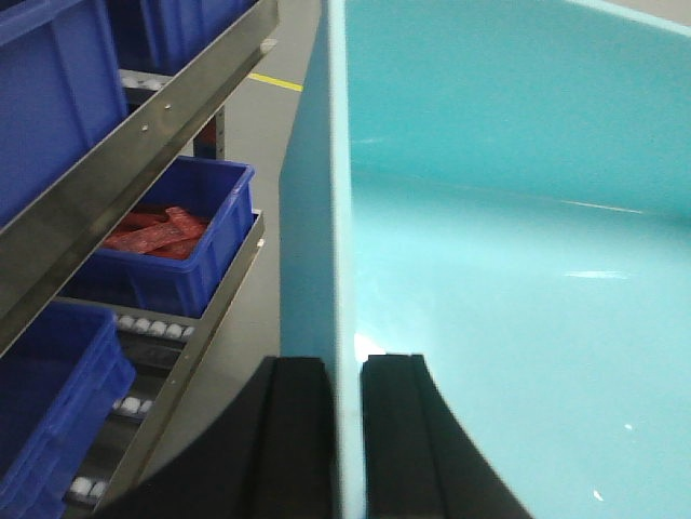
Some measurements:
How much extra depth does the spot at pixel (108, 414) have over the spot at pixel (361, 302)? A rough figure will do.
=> It's 0.70 m farther away.
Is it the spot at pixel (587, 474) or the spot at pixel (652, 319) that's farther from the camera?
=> The spot at pixel (652, 319) is further.
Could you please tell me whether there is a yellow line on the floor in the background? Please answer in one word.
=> Yes
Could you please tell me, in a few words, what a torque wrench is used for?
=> Tightening bolts to a set torque
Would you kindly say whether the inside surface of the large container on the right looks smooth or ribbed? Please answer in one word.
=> Smooth
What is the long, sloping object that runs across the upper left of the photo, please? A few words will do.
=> A metal shelf rail
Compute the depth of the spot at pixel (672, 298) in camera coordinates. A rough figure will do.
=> The camera is 0.27 m from the spot at pixel (672, 298).
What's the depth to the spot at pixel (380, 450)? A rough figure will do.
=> 0.08 m.
